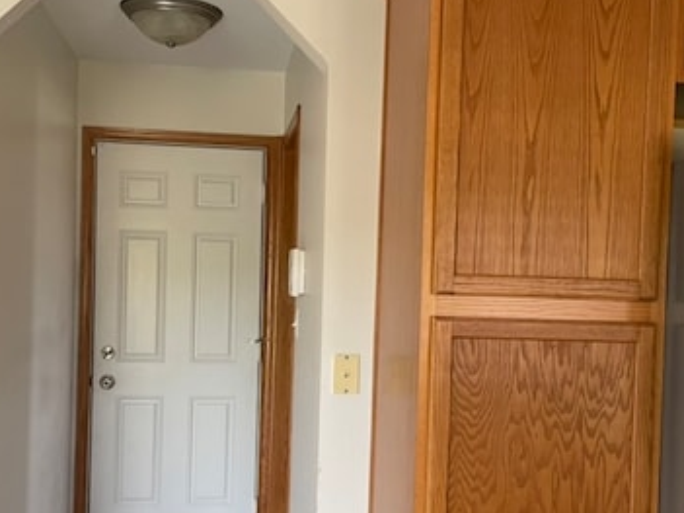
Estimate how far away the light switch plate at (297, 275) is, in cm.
288.5
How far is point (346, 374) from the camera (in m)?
2.38
